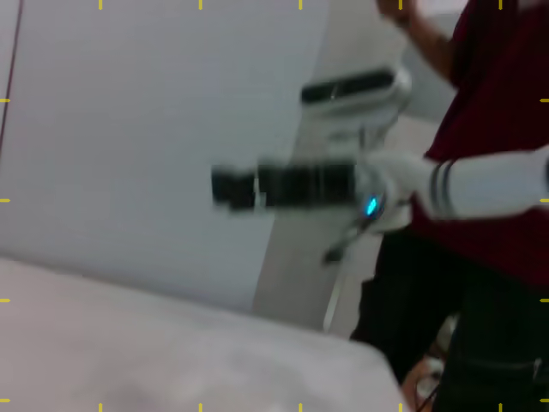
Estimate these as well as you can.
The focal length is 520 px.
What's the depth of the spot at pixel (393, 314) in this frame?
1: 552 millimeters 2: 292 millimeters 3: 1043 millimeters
3: 1043 millimeters
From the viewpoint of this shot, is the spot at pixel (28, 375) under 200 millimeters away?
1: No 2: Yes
1: No
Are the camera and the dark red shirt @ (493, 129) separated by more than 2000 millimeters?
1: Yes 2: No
2: No
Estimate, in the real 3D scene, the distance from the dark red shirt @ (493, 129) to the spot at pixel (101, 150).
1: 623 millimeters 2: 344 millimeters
1: 623 millimeters
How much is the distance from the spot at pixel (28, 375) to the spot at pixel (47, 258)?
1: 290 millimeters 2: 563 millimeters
1: 290 millimeters
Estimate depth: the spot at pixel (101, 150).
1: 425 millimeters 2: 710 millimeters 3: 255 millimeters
2: 710 millimeters
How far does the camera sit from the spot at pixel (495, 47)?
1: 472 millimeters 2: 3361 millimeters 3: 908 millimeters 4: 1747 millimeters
3: 908 millimeters
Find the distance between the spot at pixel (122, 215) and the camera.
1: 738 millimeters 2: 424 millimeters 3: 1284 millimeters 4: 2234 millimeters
1: 738 millimeters
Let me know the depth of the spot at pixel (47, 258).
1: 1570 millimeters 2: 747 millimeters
2: 747 millimeters
